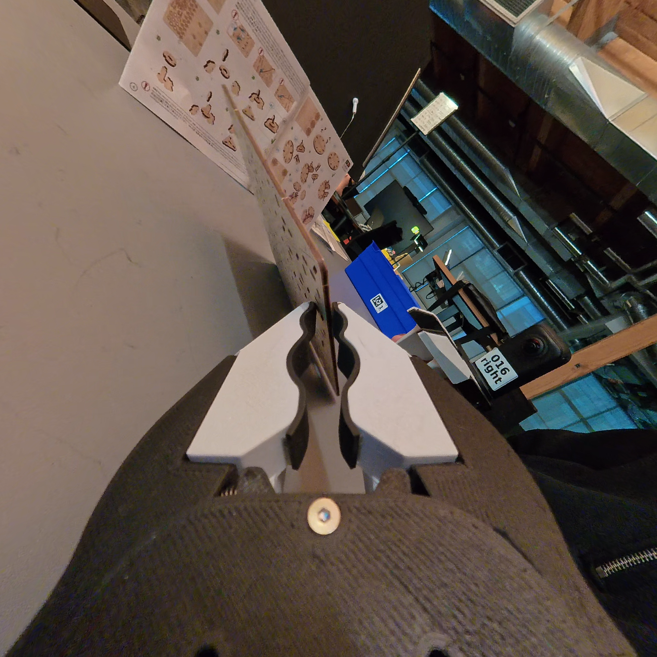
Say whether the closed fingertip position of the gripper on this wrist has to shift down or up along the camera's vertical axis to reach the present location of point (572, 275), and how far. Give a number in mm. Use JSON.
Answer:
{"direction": "up", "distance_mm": 831}

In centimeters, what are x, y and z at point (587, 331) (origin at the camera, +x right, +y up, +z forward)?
(364.6, -4.6, 388.7)

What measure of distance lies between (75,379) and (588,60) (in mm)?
3526

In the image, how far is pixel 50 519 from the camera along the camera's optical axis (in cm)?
8.0

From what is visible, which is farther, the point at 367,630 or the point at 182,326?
the point at 182,326

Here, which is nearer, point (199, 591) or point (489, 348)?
point (199, 591)

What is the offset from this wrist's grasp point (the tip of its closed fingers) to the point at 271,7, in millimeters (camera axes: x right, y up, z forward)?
(-68, 370, 177)

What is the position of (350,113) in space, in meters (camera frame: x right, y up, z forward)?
(0.041, 0.392, 0.502)

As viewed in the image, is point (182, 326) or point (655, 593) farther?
point (655, 593)

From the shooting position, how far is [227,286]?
0.226m

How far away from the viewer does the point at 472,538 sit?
0.156 ft

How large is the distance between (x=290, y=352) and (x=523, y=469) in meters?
0.070

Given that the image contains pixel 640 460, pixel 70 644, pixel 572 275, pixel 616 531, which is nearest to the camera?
pixel 70 644

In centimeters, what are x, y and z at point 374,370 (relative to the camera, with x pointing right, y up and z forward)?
(1.5, -1.4, 8.9)

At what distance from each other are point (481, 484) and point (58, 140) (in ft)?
0.867

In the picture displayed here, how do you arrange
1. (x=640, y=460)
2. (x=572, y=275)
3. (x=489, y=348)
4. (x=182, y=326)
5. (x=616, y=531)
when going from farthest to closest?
(x=572, y=275) > (x=489, y=348) > (x=640, y=460) > (x=616, y=531) > (x=182, y=326)

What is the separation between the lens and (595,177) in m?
3.234

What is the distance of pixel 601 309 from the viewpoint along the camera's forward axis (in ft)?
13.818

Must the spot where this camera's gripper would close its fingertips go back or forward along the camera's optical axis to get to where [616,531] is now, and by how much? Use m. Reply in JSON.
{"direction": "forward", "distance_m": 0.070}

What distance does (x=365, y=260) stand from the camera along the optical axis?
2.289 feet

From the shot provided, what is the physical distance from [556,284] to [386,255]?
2999mm

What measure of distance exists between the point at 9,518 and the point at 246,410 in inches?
2.78

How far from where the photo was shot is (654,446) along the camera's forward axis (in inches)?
11.41

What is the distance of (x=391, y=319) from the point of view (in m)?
0.653

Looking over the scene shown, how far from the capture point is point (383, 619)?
3.9 centimetres

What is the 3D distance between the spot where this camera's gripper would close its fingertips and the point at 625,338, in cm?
328.3

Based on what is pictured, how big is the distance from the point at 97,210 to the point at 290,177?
368mm
